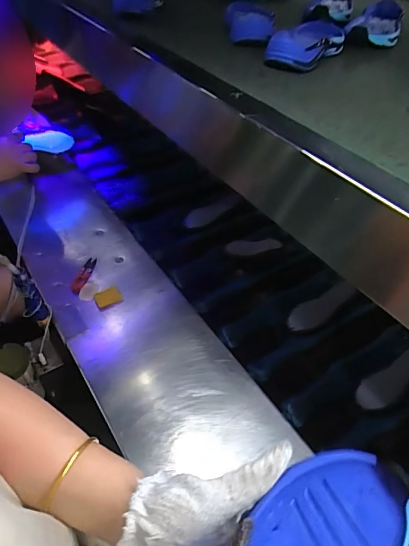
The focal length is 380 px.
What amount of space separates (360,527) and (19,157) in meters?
0.896

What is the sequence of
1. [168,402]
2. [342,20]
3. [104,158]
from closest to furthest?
1. [168,402]
2. [342,20]
3. [104,158]

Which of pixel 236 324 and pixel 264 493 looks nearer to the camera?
pixel 264 493

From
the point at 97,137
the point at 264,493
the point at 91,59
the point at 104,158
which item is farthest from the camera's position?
the point at 97,137

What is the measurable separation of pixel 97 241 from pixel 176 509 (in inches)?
28.80

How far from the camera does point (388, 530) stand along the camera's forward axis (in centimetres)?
23.7

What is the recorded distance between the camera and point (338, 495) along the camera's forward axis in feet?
0.816

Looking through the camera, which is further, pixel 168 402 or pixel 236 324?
pixel 236 324

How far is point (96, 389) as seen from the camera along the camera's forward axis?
65.1 cm

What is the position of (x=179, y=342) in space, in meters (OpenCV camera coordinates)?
(-0.047, 0.129, 0.717)

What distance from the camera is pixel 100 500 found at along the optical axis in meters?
0.278

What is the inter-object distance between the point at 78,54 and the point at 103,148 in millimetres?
385

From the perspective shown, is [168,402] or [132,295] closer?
[168,402]

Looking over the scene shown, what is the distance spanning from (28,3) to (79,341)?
688 millimetres

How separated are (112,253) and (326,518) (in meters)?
0.719

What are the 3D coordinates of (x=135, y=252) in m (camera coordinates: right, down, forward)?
(-0.155, -0.045, 0.864)

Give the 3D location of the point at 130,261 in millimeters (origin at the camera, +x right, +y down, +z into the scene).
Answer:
(-165, -25, 851)

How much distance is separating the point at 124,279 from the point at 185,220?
0.916ft

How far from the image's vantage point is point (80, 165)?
3.952 feet

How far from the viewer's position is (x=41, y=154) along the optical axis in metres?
0.999

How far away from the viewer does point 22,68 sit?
1101 mm

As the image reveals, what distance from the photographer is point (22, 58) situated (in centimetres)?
104.6

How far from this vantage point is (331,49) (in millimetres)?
572
